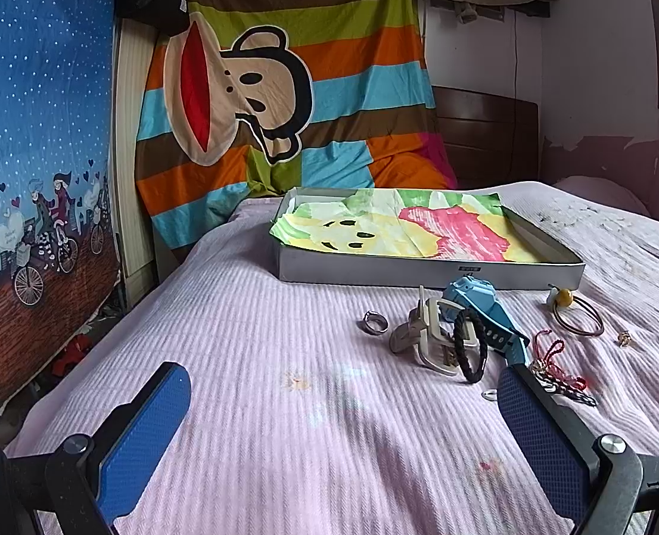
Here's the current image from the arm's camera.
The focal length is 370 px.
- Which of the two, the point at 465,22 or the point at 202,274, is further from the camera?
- The point at 465,22
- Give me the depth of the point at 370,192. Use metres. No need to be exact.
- Around 0.5 m
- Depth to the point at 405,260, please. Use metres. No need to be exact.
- Around 0.3 m
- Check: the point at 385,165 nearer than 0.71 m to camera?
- No
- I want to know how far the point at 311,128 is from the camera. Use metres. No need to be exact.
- Around 1.5 m
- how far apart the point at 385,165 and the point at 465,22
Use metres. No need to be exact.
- Around 1.0 m
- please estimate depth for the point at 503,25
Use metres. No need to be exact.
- Around 1.5 m
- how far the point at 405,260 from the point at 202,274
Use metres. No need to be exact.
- Around 0.2 m
